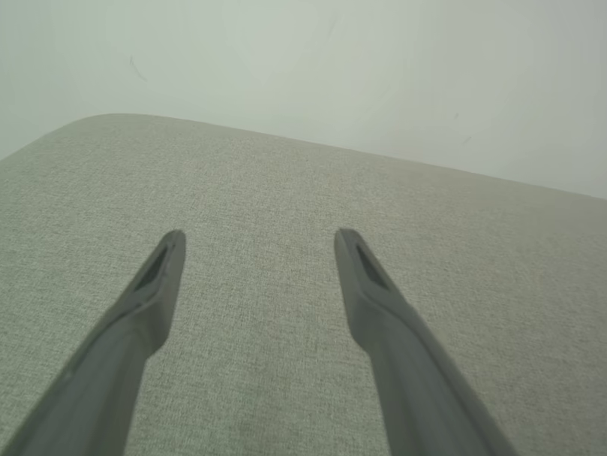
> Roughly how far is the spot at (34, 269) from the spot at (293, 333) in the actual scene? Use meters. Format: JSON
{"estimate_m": 0.173}
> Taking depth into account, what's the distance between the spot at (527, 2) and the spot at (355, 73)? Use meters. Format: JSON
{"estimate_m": 0.253}
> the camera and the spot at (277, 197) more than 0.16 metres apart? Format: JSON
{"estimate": true}
